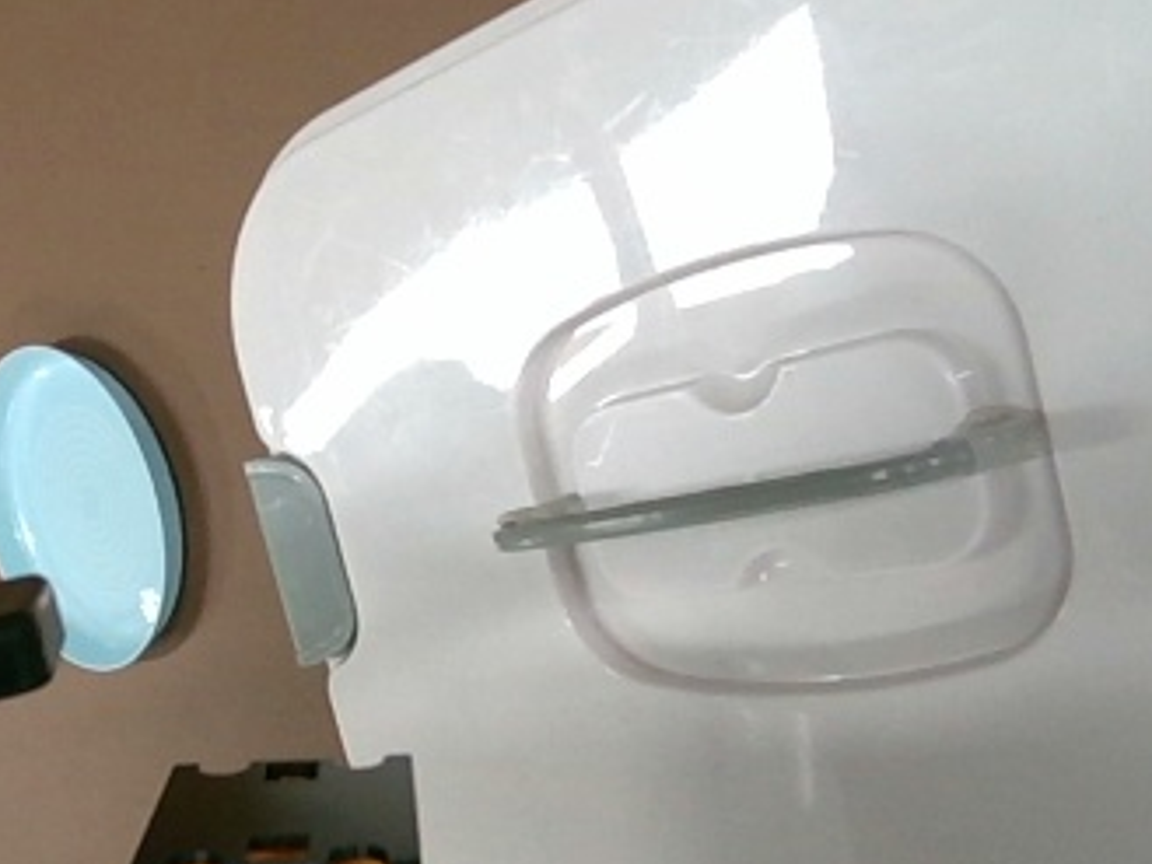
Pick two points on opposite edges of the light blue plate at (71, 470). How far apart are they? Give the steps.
Actual span ≈ 18.8 cm
Edge pixels: (25, 347), (130, 662)
Span in pixels = sqrt((130 - 25)^2 + (662 - 347)^2) = 332 px
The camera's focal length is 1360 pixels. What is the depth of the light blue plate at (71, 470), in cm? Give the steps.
Depth = focal length * actual span / span in pixels = 1360 * 18.8 / 332 = 77.0 cm
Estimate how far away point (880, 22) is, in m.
0.26
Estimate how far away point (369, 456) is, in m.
0.38
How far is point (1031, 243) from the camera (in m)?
0.25
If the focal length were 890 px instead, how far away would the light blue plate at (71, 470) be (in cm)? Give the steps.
Depth = focal length * actual span / span in pixels = 890 * 18.8 / 332 = 50.4 cm
